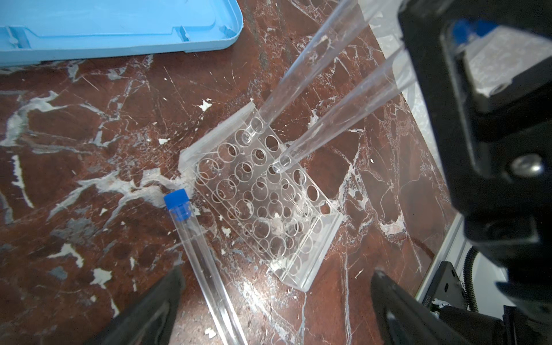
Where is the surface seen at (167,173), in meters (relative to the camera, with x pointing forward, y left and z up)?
(0.155, 0.086, -0.001)

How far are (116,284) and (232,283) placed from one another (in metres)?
0.08

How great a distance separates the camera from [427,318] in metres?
0.06

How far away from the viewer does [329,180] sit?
9.46 inches

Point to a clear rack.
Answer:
(262,197)

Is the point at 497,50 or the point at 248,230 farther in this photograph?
the point at 497,50

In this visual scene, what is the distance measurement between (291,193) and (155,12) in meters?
0.20

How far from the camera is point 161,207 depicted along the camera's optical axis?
147mm

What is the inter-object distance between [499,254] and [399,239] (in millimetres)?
237

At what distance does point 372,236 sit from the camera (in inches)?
9.97

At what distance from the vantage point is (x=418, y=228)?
0.31m

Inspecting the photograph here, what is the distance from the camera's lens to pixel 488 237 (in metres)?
0.07

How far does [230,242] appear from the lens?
165mm

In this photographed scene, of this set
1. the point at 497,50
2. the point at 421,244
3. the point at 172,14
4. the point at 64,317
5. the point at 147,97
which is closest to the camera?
the point at 64,317

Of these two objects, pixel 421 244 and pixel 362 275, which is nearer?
pixel 362 275

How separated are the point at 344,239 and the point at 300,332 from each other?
10.1cm

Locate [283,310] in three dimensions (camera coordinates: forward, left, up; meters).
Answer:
(0.173, -0.008, -0.116)

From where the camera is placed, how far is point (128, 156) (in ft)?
0.47
